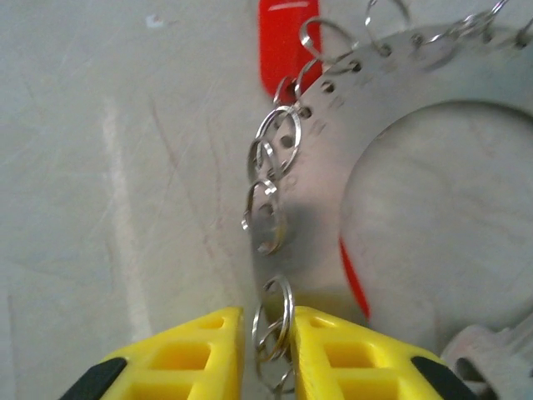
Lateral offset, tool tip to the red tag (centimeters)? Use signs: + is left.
-0.6
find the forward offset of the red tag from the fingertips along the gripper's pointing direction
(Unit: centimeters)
5.9
